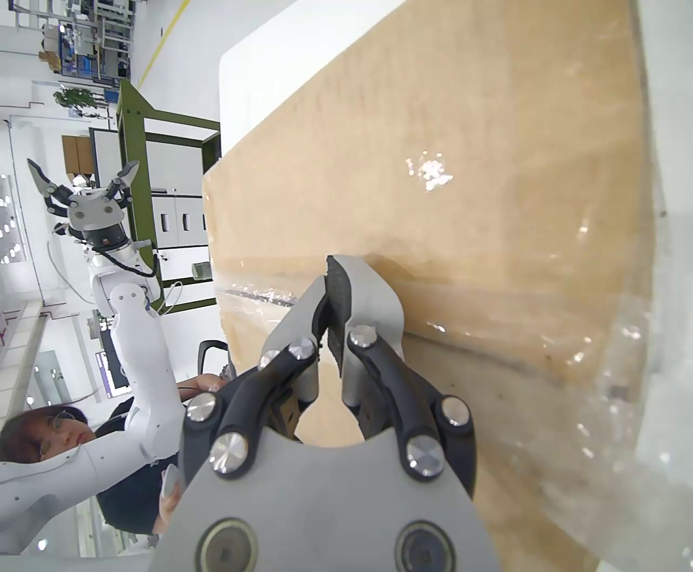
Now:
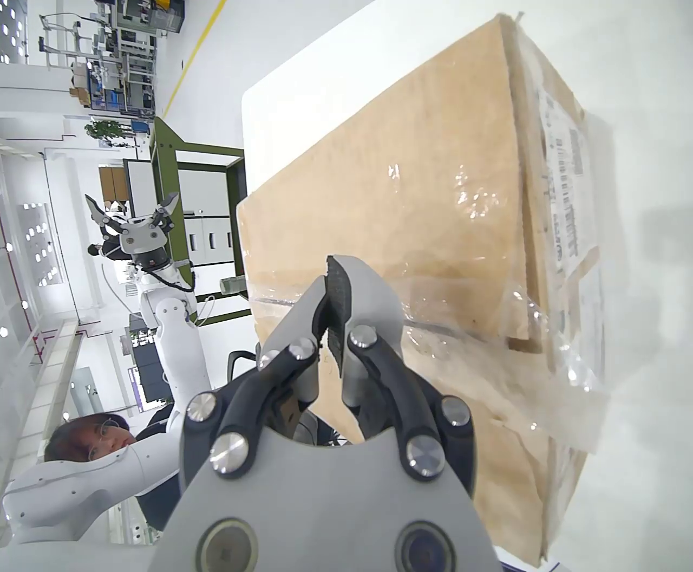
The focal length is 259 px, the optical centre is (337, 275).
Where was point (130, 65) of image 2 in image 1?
[105, 30]
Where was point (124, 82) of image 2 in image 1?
[98, 47]
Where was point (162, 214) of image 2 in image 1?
[118, 185]
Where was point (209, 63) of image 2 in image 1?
[190, 31]
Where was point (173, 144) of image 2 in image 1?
[141, 111]
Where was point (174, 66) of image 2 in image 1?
[152, 33]
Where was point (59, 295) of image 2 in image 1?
[23, 274]
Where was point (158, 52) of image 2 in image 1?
[137, 18]
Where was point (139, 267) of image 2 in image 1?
[90, 247]
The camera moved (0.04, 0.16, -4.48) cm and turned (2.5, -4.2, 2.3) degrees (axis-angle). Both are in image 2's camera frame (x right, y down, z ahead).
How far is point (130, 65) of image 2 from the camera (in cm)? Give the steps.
Match in image 1: (105, 30)
Lens distortion: too large to triangulate
Estimated depth ~ 386.4 cm
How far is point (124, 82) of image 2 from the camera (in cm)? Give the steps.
Match in image 1: (98, 47)
Lens distortion: too large to triangulate
Estimated depth ~ 398.3 cm
